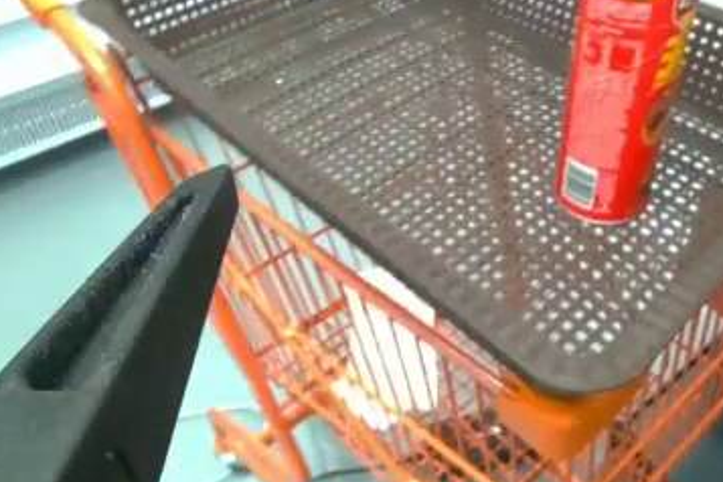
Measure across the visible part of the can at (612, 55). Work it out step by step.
Actual size: about 6.1 cm
Endpoints: (573, 50), (679, 64)
Size in the image = sqrt((679 - 573)^2 + (64 - 50)^2) = 107 px
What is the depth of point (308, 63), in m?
0.616
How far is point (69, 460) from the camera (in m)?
0.070
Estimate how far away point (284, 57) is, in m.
0.626
